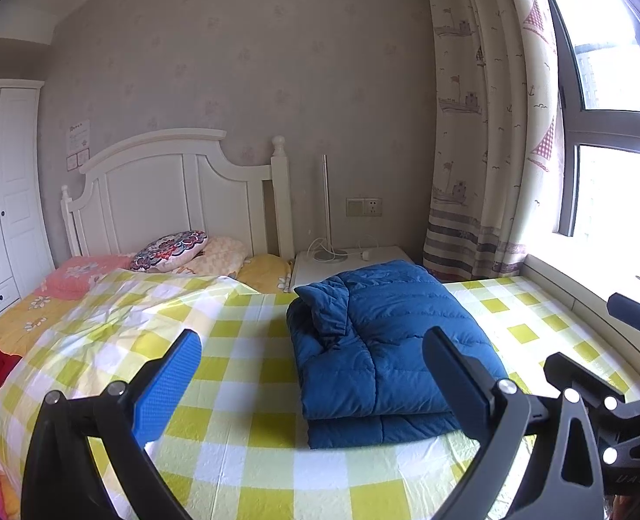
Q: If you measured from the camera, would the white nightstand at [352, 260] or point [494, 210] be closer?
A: point [494, 210]
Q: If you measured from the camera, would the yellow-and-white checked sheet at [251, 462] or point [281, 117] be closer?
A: the yellow-and-white checked sheet at [251, 462]
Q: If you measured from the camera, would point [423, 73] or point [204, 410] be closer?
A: point [204, 410]
